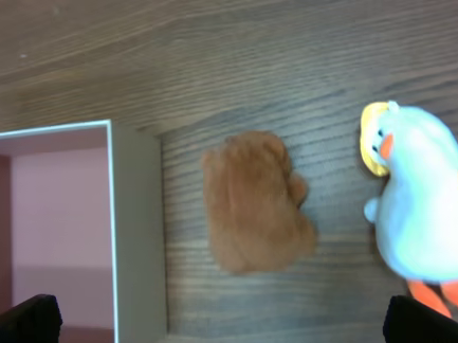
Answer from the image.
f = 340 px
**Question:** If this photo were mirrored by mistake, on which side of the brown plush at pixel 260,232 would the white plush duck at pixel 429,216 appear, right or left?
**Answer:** left

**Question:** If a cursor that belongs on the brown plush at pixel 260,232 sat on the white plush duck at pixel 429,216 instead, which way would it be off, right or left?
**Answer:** right

